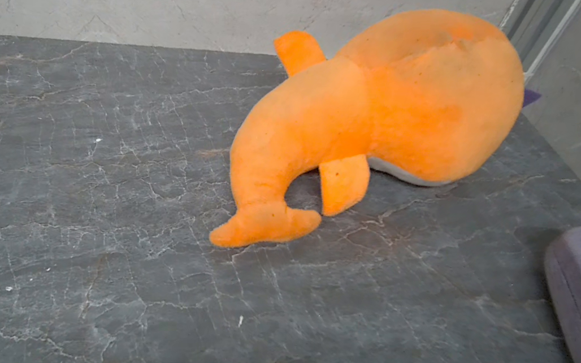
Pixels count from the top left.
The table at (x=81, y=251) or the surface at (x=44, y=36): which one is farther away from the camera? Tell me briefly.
The surface at (x=44, y=36) is further.
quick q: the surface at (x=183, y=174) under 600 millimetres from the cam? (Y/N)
Y
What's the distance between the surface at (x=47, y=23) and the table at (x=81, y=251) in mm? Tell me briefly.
Looks like 305 millimetres.
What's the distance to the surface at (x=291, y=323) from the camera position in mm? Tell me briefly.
Roughly 200 millimetres from the viewpoint.
